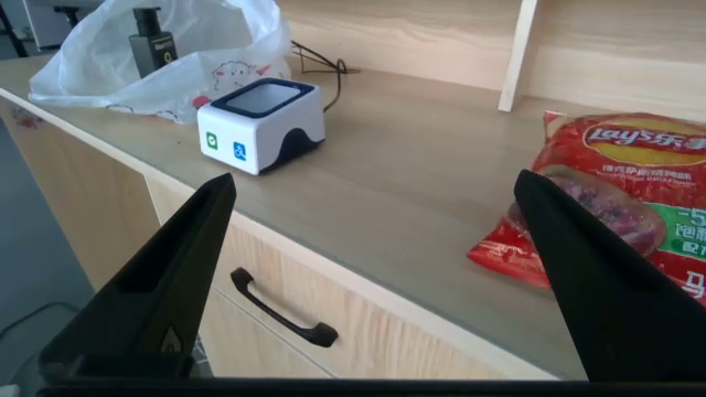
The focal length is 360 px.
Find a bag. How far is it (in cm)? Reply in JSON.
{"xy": [226, 72], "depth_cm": 49.8}
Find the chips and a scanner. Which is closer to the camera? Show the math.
Chips: at (618, 189), depth ~ 22.7 cm
Scanner: at (261, 125), depth ~ 35.0 cm
Compare the depths: 22.7 < 35.0
Closer to the camera: chips
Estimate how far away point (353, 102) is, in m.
0.545
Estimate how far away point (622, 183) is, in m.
0.230
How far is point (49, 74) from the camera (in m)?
0.501
